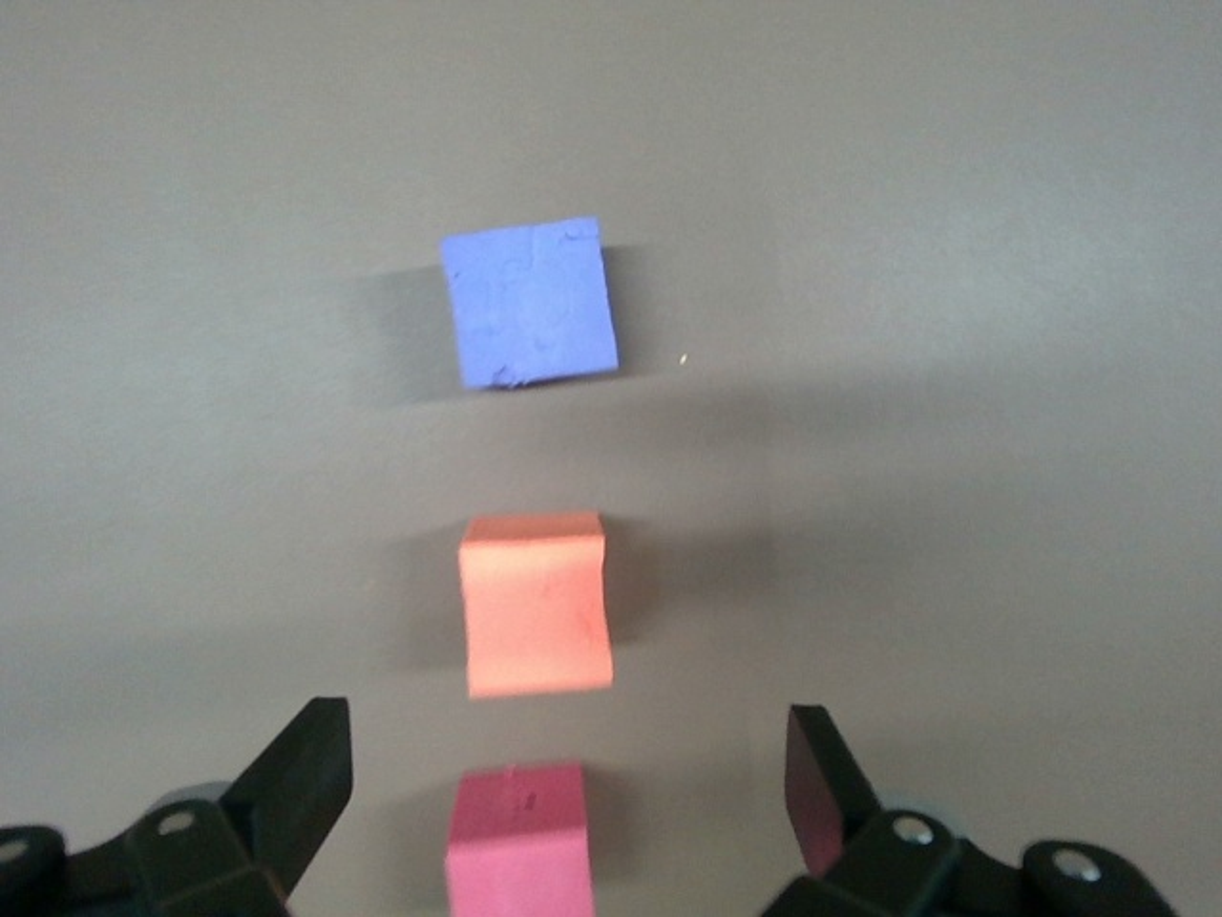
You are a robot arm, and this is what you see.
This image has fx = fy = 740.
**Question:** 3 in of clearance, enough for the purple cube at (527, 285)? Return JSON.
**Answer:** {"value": true}

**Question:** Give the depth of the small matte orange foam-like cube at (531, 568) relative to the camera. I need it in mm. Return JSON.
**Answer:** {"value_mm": 298}

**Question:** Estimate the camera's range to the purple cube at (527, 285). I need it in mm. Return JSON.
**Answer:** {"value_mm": 286}

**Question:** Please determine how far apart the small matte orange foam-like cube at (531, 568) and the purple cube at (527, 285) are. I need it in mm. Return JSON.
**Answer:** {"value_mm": 111}

